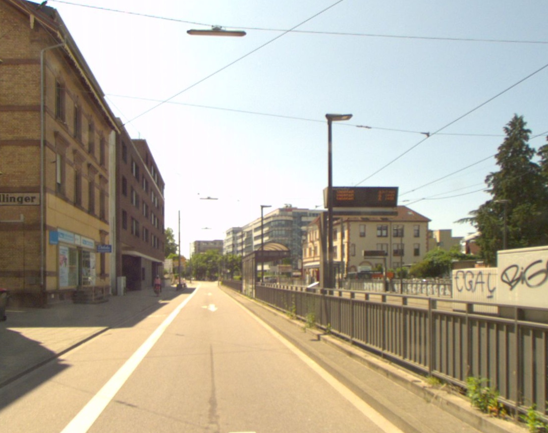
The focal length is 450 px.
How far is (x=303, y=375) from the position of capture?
7.12 metres

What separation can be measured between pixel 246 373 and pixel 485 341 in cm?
408

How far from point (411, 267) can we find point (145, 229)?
1800 inches

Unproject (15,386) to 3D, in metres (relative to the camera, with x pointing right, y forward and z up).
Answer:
(-4.00, 6.18, -2.58)

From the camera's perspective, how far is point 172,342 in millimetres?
10618

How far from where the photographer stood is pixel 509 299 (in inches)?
158

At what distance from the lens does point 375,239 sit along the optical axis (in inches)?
3274

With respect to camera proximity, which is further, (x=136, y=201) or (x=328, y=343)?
(x=136, y=201)

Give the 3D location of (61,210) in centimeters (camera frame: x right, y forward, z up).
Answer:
(-1051, 2113, 34)

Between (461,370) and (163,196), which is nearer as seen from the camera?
(461,370)

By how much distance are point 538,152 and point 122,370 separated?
46671 mm

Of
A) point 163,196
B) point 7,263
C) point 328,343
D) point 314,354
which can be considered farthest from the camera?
point 163,196

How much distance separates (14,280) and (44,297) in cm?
157

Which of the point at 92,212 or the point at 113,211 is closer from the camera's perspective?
the point at 92,212

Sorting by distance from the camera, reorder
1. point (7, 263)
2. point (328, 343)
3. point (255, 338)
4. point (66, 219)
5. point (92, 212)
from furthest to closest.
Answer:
point (92, 212) > point (66, 219) > point (7, 263) > point (255, 338) > point (328, 343)

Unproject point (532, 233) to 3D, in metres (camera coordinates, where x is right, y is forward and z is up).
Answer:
(21.76, 42.61, -1.78)

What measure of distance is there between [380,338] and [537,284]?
10.5ft

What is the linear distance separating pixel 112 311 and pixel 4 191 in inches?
283

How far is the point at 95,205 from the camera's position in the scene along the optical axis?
28164 millimetres

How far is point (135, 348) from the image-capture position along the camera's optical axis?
9927mm

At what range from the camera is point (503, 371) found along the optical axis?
13.0 ft

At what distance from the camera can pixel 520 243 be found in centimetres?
4173

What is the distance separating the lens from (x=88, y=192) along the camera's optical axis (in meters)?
26.5
